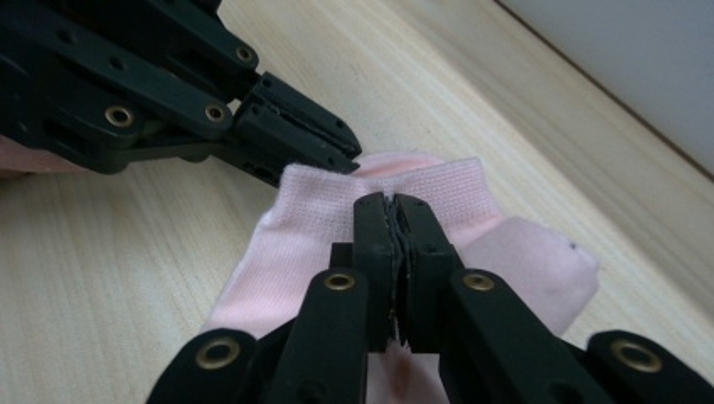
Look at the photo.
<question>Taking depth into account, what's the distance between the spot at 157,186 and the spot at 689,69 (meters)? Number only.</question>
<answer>0.191</answer>
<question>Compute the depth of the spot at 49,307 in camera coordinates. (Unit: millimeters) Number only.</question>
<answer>124</answer>
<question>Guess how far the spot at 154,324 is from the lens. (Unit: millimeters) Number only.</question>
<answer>121</answer>
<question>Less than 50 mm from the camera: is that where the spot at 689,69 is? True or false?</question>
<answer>False.</answer>
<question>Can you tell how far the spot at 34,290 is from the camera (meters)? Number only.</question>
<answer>0.127</answer>
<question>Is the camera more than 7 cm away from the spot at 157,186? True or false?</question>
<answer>True.</answer>
